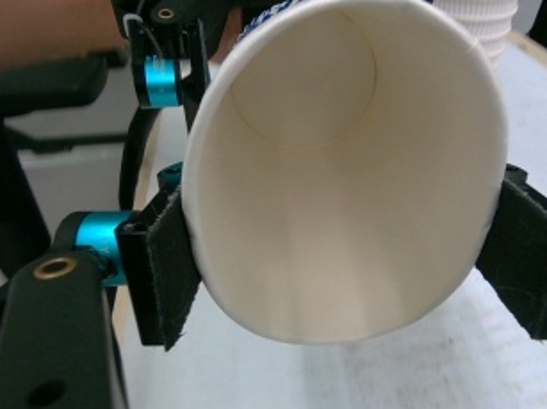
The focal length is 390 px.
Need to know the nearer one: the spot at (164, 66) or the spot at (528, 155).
spot at (164, 66)
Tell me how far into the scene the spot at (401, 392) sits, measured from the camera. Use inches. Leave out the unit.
8.5
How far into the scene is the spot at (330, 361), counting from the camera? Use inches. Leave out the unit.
9.2
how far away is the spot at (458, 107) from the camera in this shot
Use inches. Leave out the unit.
3.7
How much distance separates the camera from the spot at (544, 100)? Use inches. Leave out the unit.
17.0
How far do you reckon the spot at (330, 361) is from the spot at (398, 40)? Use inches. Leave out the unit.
7.6
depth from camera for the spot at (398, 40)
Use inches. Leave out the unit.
3.8
